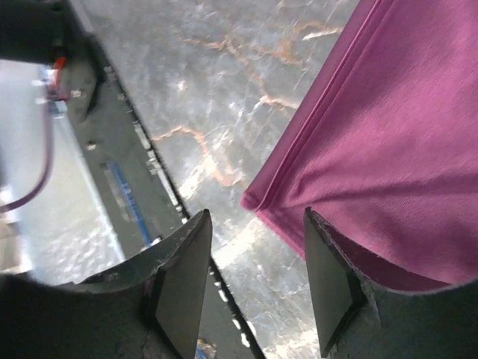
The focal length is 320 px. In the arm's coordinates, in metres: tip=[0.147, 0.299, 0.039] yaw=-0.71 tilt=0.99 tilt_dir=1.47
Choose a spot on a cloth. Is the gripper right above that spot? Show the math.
Cloth: at (426, 152)
Spot straight below the gripper: (293, 207)
Gap right in the image ≈ 0.063 m
Gap up in the image ≈ 0.030 m
Image right, in the arm's axes = (cos(yaw), sin(yaw)) = (cos(-0.71), sin(-0.71)) = (0.758, -0.652)
Image up, in the arm's axes = (-sin(yaw), cos(yaw)) = (0.652, 0.758)
Move = gap right × image right + gap up × image up = 0.063 × (0.758, -0.652) + 0.030 × (0.652, 0.758) = (0.067, -0.018) m
New position = tip + move = (0.147, 0.299) + (0.067, -0.018) = (0.214, 0.281) m
Distance to move = √(0.067² + (-0.018)²) = 0.069 m
Lined up (within 0.02 m)? 0.069 ≥ 0.02, so no
